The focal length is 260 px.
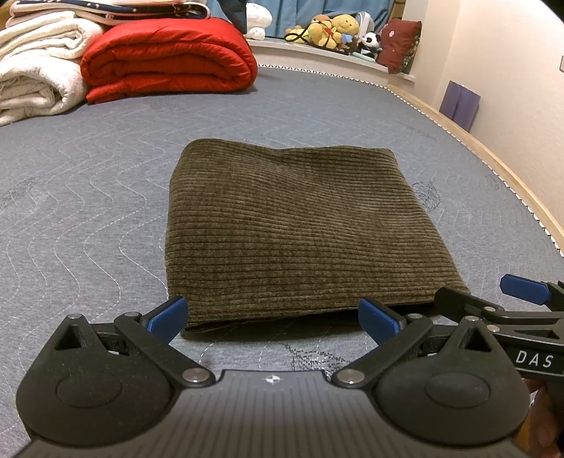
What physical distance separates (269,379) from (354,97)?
117.2 centimetres

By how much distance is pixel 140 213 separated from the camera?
33.2cm

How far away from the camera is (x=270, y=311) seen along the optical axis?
21.3 centimetres

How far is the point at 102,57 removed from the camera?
1.806 ft

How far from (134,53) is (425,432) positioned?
929mm

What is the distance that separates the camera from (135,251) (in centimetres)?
28.6

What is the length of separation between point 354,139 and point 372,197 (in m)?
0.34

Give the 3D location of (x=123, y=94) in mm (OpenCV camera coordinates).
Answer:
(-515, -482, 691)

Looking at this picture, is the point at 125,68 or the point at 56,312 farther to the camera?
the point at 125,68

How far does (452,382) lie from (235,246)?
7.74 inches

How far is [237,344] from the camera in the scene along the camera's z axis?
0.23 meters

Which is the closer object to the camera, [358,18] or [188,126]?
[188,126]

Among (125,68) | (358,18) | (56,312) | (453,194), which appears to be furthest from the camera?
(358,18)

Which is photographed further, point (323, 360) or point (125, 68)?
point (125, 68)

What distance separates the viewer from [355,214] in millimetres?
314

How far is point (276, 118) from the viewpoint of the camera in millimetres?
645

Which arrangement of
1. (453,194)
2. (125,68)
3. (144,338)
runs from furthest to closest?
(125,68), (453,194), (144,338)

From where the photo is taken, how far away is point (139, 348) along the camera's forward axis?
0.07 metres

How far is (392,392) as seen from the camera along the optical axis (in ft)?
0.17

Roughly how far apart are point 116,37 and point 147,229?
71.0 cm

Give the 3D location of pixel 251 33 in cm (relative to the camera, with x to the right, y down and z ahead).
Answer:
(-12.8, -108.3, 109.9)

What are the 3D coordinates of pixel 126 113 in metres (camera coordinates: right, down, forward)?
(-0.414, -0.344, 0.594)

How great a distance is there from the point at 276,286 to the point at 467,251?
0.38 m
